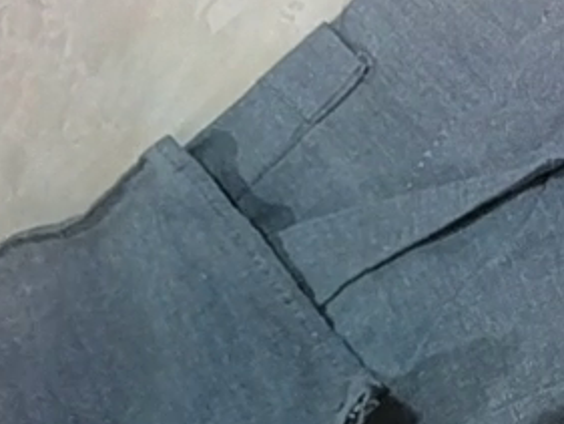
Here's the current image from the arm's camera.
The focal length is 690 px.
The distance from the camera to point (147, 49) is 260 mm.
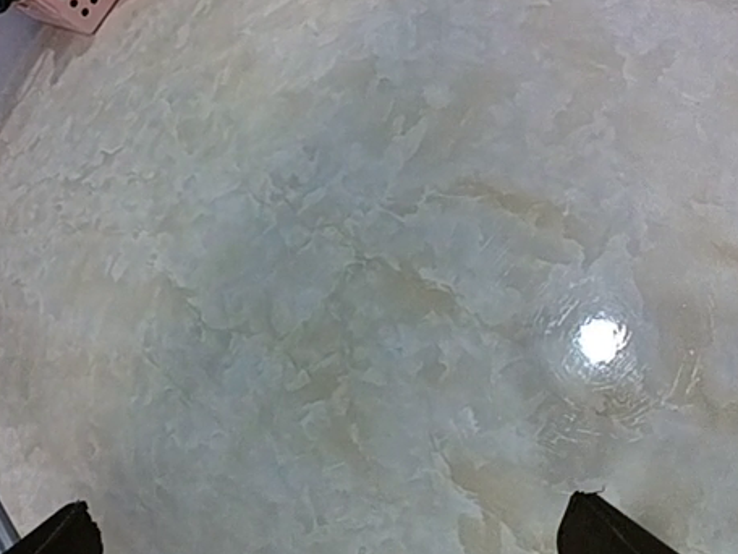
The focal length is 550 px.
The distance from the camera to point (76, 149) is 393 mm.
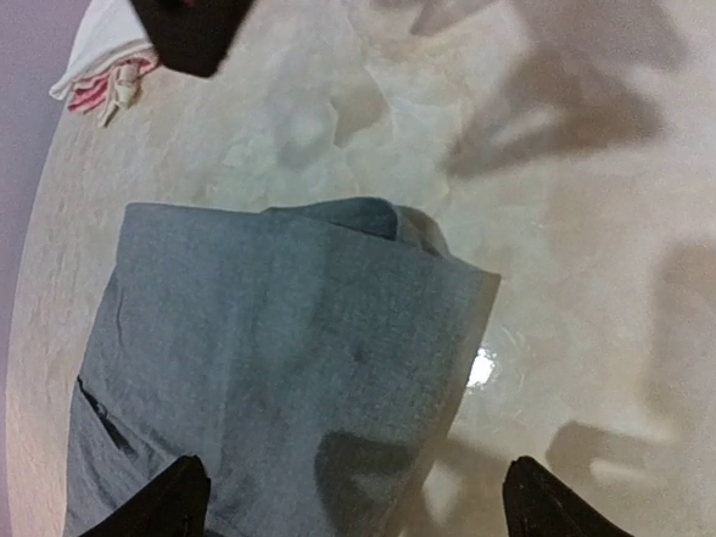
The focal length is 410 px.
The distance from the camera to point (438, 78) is 163 mm.
